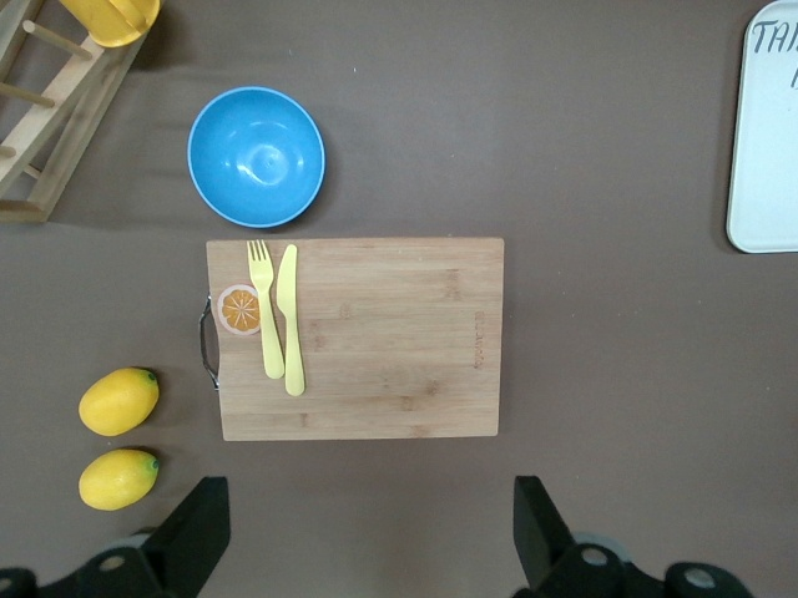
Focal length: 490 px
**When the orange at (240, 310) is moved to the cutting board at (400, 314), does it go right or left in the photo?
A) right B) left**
A) right

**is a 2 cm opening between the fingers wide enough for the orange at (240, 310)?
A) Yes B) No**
B) No

